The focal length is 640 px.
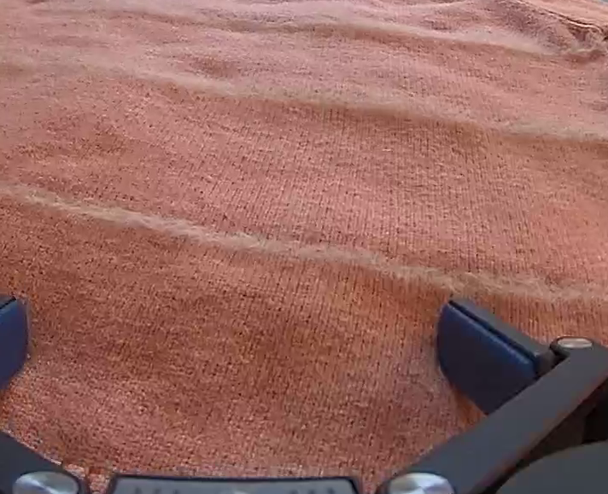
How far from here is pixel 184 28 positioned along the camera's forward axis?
0.304 m

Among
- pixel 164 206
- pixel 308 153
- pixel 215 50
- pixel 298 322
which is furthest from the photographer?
pixel 215 50

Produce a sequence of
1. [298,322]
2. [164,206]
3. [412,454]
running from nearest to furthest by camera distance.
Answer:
[412,454] → [298,322] → [164,206]

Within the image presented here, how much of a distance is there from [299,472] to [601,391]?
6.5 cm

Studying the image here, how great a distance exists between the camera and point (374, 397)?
0.462ft

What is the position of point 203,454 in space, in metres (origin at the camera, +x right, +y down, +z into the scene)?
(-0.020, 0.044, 0.127)

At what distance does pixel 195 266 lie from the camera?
0.167 m

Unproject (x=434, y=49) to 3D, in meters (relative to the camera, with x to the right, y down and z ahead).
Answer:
(0.065, -0.094, 0.295)

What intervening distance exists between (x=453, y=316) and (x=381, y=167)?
0.280ft

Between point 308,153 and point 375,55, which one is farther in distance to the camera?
point 375,55

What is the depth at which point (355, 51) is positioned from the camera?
0.937 ft

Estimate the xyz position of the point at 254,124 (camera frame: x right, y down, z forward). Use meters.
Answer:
(-0.018, -0.045, 0.229)

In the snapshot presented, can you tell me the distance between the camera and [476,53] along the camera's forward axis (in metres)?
0.296

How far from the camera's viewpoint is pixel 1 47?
0.275 m

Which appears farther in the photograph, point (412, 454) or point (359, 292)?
point (359, 292)

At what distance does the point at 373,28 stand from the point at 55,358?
0.232 metres

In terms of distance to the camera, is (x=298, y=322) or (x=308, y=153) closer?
(x=298, y=322)

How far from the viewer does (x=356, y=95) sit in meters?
0.246

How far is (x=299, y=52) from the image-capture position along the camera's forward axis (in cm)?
28.4

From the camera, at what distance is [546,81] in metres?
0.278

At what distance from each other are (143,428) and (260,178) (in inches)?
3.80

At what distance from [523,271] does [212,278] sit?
0.086 m

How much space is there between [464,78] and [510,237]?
0.114 meters
